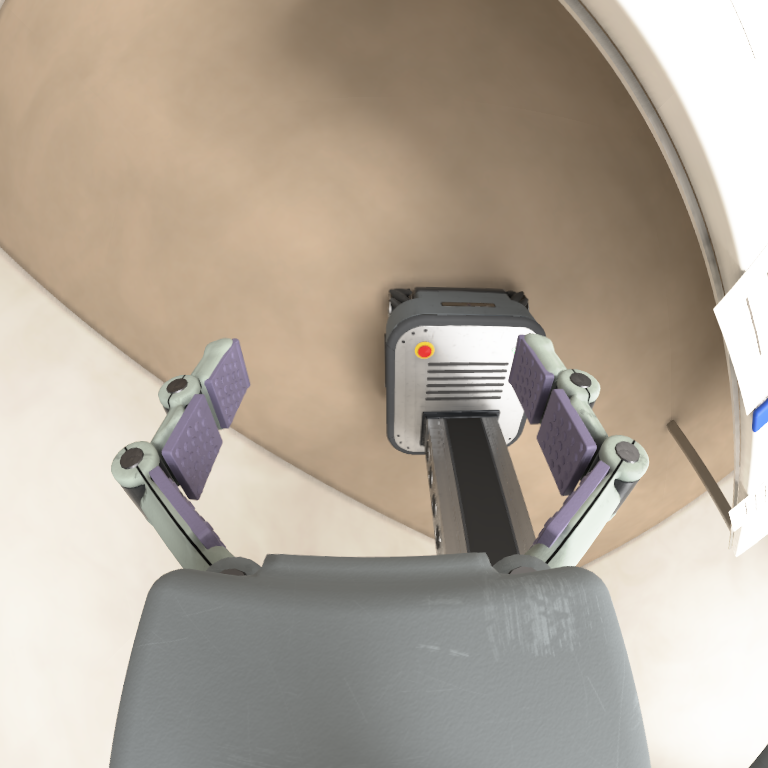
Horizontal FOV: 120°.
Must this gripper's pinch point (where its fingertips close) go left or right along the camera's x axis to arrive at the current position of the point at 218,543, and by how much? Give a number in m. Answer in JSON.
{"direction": "left", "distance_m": 0.035}

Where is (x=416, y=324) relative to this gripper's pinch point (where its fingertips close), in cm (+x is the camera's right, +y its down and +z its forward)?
(7.7, -12.6, 68.9)

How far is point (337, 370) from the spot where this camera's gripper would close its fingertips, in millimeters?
1076

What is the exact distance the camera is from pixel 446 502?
759 mm

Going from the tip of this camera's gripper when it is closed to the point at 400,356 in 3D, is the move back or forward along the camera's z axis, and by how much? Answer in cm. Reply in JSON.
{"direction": "forward", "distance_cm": 74.0}

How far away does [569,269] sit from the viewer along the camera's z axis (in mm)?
982

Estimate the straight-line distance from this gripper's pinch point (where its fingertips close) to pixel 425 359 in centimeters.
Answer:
75.4

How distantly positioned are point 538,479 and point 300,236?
1.449 m

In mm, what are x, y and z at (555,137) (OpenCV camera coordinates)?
(458, -658, 747)

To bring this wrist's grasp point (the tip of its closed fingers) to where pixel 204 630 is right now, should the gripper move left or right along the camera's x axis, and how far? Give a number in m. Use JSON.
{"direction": "left", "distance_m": 0.023}

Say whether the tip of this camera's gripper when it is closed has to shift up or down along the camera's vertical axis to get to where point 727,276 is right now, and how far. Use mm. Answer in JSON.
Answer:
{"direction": "up", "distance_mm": 109}

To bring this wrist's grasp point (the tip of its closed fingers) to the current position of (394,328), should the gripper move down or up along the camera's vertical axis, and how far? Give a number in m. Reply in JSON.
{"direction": "up", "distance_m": 0.119}

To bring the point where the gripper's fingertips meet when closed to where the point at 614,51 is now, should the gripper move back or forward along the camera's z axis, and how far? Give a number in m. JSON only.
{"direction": "forward", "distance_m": 0.028}

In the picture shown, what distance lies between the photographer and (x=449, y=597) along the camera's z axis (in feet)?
0.147

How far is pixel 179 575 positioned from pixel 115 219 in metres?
1.255

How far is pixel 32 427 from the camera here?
721 millimetres

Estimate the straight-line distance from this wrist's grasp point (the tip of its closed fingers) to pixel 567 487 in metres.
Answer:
0.082

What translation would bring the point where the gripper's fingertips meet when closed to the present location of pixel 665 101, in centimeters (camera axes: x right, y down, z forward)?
(23.3, -22.2, 3.1)

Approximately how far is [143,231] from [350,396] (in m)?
0.890

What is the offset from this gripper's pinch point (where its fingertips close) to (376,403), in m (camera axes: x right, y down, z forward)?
(-0.024, 0.079, 1.152)
